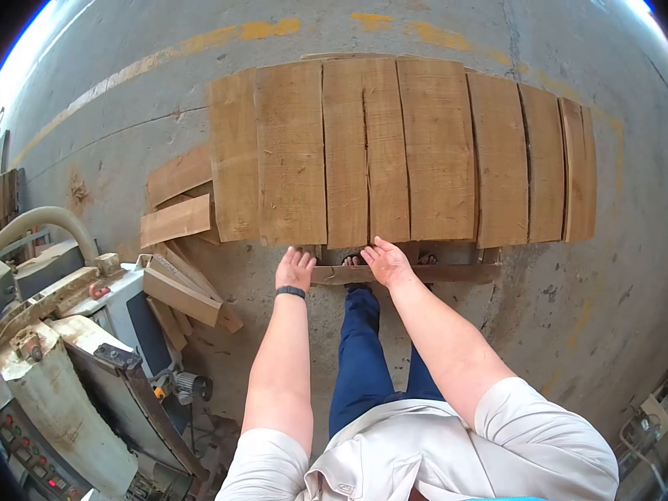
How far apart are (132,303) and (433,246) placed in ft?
5.094

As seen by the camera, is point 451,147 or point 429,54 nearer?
point 451,147

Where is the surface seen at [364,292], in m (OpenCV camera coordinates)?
(0.132, 0.183, 1.109)

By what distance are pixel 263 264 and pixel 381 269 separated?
81.0 cm

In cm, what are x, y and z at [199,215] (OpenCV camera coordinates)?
(-64.9, -17.4, 110.9)

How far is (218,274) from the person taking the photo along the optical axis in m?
1.254

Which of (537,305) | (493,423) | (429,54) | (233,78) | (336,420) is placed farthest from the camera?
(537,305)

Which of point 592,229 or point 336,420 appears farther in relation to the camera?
point 592,229

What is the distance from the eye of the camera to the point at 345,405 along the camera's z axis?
0.561 meters

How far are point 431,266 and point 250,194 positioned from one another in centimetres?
85.8

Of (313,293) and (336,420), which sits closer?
(336,420)

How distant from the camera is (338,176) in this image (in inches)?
24.70

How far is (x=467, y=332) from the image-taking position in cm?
35.0

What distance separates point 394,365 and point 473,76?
1490 mm

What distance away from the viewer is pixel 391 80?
54.4cm

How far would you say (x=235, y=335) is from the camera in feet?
4.740

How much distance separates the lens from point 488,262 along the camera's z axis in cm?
106.5

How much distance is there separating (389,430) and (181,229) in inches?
48.27

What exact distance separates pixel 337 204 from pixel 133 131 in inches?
59.72

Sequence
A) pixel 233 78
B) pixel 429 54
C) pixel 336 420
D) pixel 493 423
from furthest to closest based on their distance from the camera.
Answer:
pixel 429 54 > pixel 233 78 > pixel 336 420 > pixel 493 423

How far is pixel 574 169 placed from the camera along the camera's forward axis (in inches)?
21.97

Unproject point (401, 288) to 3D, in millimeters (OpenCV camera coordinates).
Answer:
(136, 77, 505)

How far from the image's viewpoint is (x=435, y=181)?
0.611 metres
